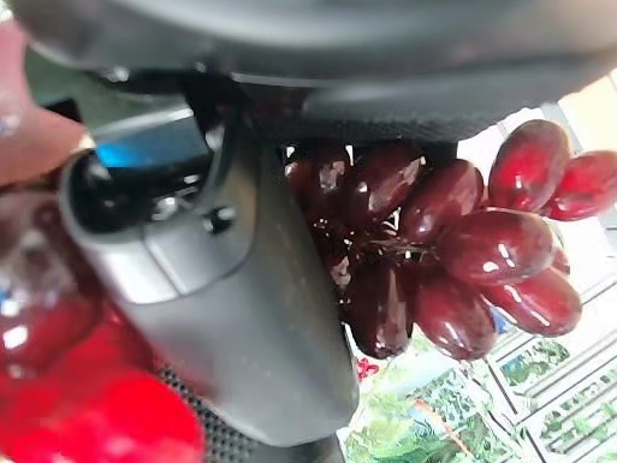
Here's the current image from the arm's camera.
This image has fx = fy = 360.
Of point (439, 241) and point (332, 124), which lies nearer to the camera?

point (332, 124)

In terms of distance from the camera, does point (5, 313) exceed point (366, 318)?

no

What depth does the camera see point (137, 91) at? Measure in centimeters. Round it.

about 5 cm

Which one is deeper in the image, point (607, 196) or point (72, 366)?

point (607, 196)

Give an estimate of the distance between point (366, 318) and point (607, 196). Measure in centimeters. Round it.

about 8 cm

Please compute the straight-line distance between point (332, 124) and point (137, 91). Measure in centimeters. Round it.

about 3 cm

